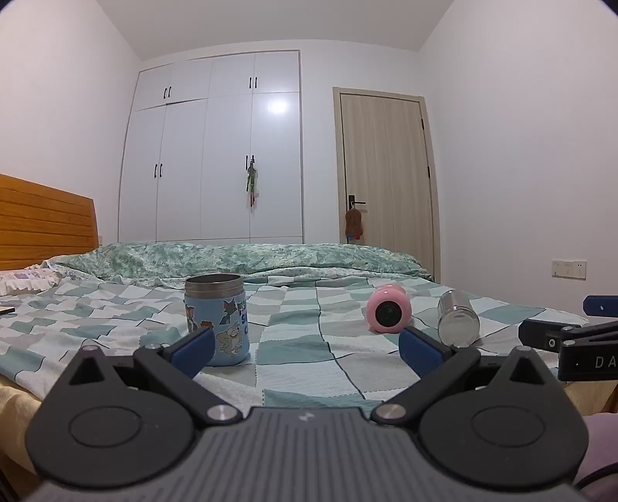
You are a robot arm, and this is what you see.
<question>Camera distance of pixel x=372, y=19? (Unit: centimetres)</question>
<answer>About 193 centimeters</answer>
<question>Could you tell me how far apart pixel x=344, y=208 and pixel x=372, y=19 really are? (Unit: centimetres)</question>
<answer>About 186 centimeters</answer>
<question>Report the depth value at pixel x=301, y=96. (Unit: centimetres)</question>
<answer>About 227 centimeters</answer>
<question>What distance is pixel x=156, y=154 from the camera at? (Unit: centimetres)</question>
<answer>About 220 centimeters</answer>
<question>i need the depth for pixel x=344, y=208
(Unit: centimetres)</question>
<answer>About 231 centimeters</answer>
<question>Pixel x=446, y=33 or pixel x=378, y=272: which one is farther away from the camera?</question>
<answer>Pixel x=446, y=33</answer>
